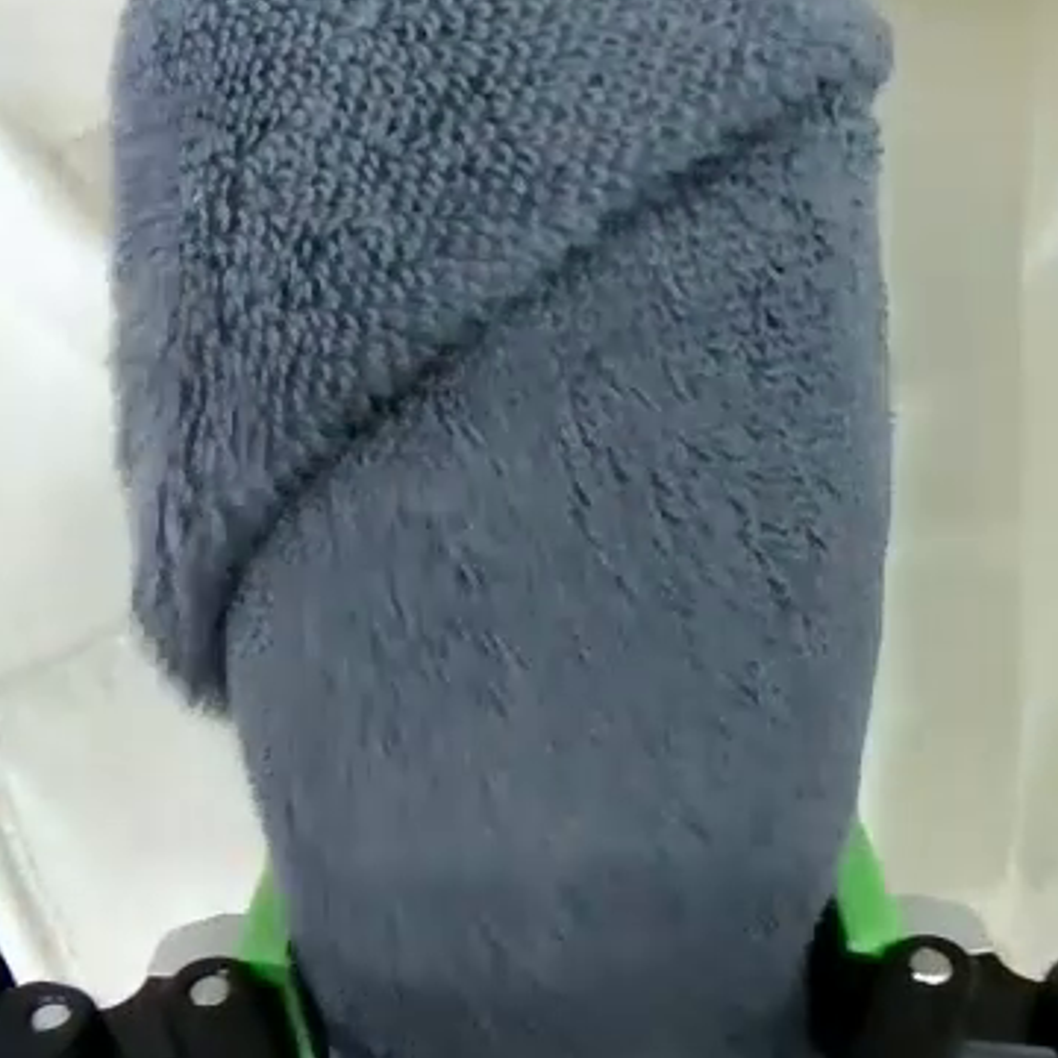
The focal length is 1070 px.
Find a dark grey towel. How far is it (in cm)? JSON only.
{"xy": [530, 551], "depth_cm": 8.4}
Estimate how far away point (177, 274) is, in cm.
7.9
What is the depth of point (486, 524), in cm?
8.3
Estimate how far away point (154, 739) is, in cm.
22.0
